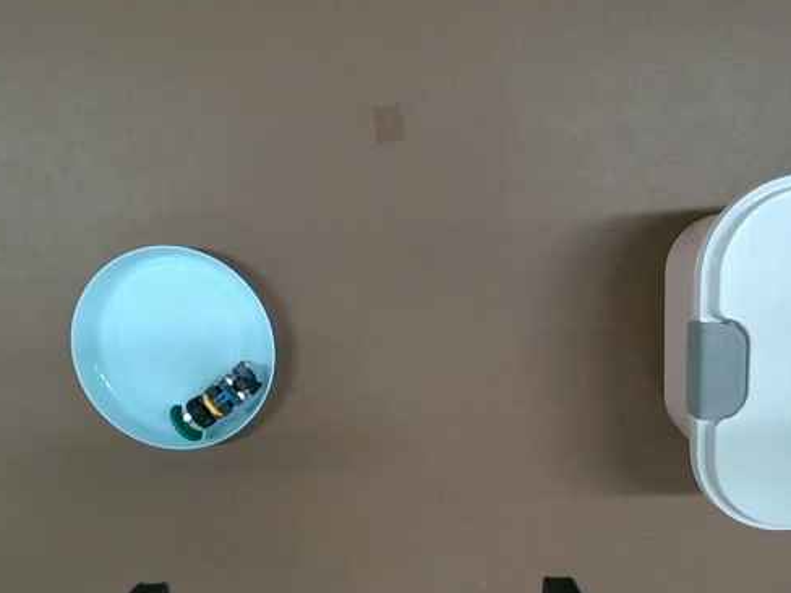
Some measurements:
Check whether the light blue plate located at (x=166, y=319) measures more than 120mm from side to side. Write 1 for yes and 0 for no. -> 1
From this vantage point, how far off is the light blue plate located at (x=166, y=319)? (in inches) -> 22.3in
